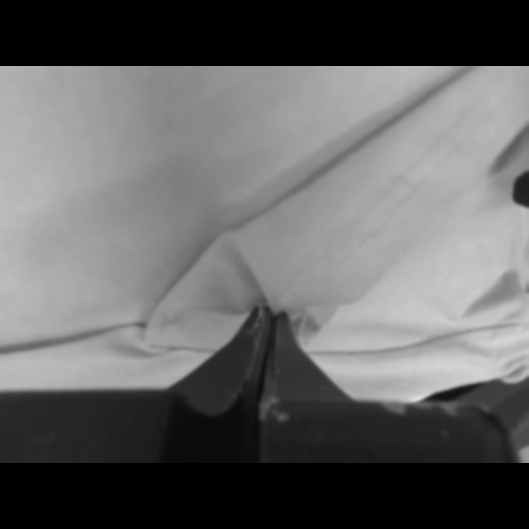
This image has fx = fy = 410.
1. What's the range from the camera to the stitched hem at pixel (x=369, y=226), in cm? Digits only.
17.7
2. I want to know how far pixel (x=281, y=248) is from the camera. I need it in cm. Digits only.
16.6
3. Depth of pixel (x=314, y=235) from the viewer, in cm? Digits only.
16.9
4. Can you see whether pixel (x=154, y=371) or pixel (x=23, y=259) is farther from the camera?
pixel (x=154, y=371)
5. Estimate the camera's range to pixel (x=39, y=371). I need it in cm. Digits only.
16.7
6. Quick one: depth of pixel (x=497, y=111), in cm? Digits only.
17.4
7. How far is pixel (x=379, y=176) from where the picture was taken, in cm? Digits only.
17.1
